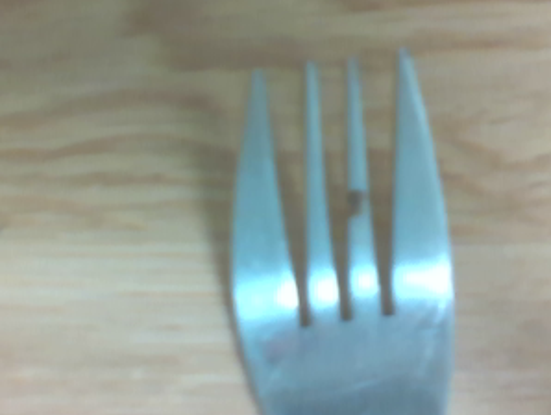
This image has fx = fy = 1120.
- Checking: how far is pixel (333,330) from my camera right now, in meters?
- approx. 0.148 meters
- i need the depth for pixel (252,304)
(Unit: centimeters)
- approx. 14.7 centimeters
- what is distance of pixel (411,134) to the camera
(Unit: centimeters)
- approx. 15.0 centimeters
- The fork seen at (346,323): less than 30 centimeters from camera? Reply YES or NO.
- YES
